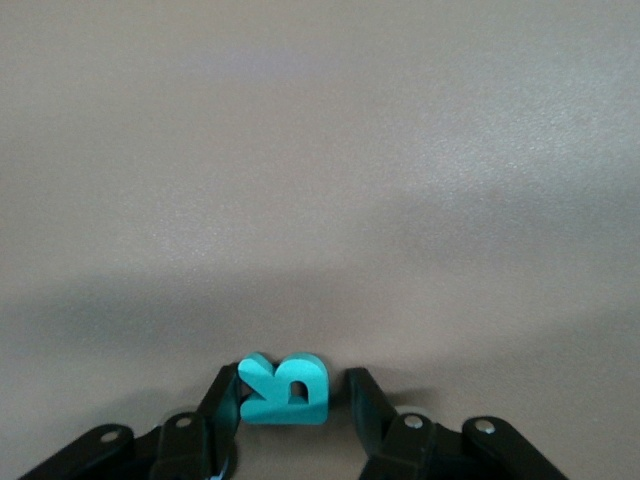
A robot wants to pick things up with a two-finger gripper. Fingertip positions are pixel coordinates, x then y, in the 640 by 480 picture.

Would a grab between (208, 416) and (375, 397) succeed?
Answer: Yes

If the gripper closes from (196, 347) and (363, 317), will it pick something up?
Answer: No

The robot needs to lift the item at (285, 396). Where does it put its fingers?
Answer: [[284, 324], [288, 444]]

